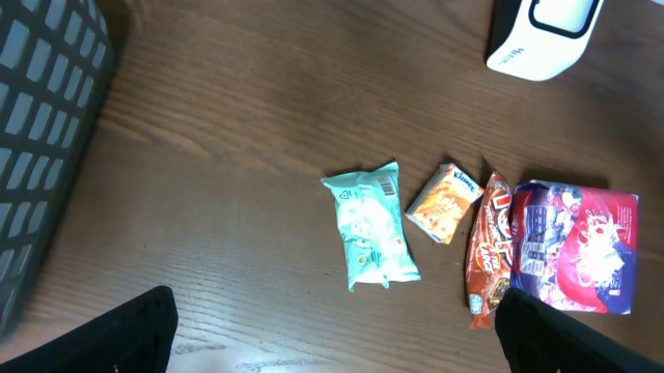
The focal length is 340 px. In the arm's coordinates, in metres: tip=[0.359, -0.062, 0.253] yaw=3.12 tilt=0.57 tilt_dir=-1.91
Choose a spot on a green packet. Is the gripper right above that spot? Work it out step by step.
Green packet: at (365, 191)
Where the gripper would land: (283, 239)
Error right in the image ≈ 0.079 m
Error up in the image ≈ 0.051 m
Image right, in the arm's axes = (cos(yaw), sin(yaw)) = (cos(3.12), sin(3.12)) = (-1.000, 0.022)
Image up, in the arm's axes = (-sin(yaw), cos(yaw)) = (-0.022, -1.000)
Move = error right × image right + error up × image up = 0.079 × (-1.000, 0.022) + 0.051 × (-0.022, -1.000) = (-0.080, -0.049) m
Goal = tip + move = (0.359, -0.062) + (-0.080, -0.049) = (0.279, -0.111) m
Length of the move = √((-0.080)² + (-0.049)²) = 0.094 m
Lined up (within 0.02 m)? 0.094 ≥ 0.02, so no
